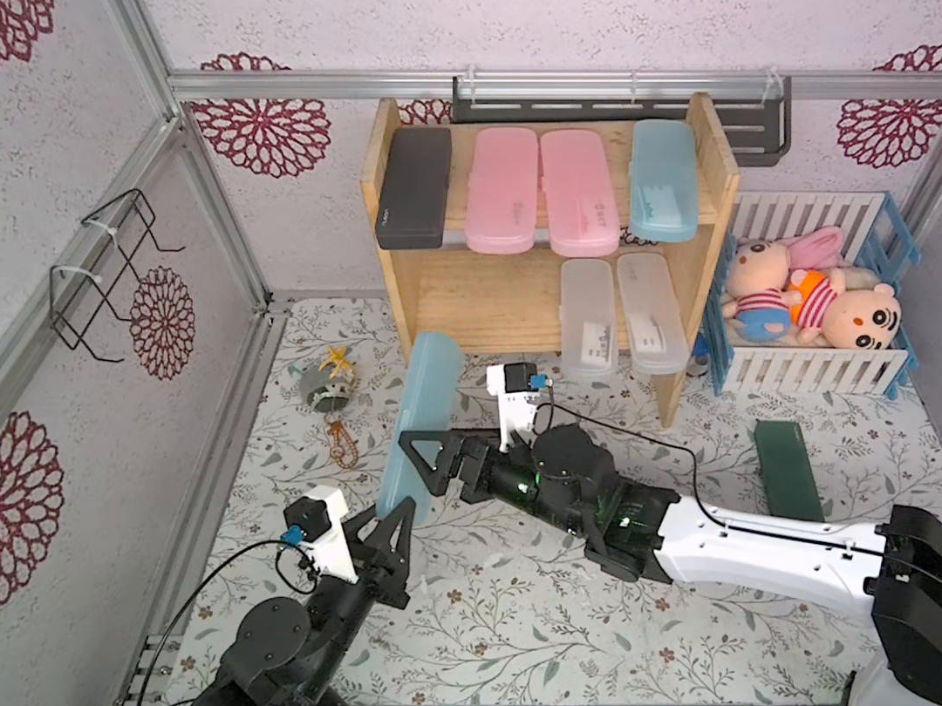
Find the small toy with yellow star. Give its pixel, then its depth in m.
(331, 387), 1.027 m
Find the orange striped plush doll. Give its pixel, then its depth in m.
(847, 307), 1.027 m
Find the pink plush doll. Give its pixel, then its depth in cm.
(762, 273), 106.4 cm
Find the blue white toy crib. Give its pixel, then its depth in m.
(876, 236), 1.166 m
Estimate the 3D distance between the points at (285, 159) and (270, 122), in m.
0.068
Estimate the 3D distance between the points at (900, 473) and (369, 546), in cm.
80.4
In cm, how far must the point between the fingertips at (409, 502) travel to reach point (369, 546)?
7.9
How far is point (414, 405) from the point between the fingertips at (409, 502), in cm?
10.5
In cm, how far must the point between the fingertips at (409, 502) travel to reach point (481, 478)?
10.9
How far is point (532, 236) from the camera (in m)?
0.682
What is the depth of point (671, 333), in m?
0.877
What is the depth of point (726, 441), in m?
1.036
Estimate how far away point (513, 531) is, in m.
0.938
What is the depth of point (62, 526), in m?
0.769
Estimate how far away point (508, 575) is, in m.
0.901
